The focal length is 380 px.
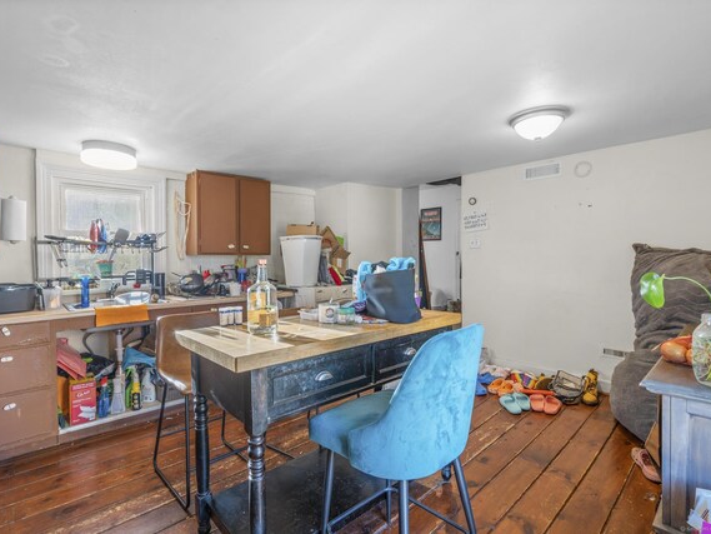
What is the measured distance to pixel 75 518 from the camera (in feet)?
6.06

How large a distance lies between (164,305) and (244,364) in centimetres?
224

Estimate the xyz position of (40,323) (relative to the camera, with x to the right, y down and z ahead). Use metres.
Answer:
(-2.11, 0.38, 2.50)

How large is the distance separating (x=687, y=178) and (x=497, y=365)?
2.31m

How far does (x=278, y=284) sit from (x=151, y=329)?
156 cm

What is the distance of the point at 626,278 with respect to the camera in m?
3.31

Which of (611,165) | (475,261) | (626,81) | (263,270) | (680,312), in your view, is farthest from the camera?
(475,261)

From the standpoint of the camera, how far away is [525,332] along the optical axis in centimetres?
393

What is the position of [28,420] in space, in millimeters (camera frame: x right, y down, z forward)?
(-2144, 1005, 2444)

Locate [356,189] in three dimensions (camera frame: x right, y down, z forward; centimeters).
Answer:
(1, -95, 469)

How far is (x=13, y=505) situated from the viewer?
1.96 meters

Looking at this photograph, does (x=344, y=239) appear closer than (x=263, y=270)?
No

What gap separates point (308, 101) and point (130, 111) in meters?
1.10

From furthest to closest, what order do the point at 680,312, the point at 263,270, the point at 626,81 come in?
the point at 680,312 > the point at 626,81 > the point at 263,270

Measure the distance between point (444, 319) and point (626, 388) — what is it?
67.9 inches

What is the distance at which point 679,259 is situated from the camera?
2813 mm

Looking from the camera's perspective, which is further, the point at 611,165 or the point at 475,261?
the point at 475,261

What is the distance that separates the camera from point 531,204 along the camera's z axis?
150 inches

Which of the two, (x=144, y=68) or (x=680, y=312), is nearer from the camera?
(x=144, y=68)

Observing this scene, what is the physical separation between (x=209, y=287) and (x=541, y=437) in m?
3.02

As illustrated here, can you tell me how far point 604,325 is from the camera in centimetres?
343

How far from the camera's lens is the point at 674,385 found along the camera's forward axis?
1.24 meters

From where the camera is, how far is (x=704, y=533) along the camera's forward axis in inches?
41.1
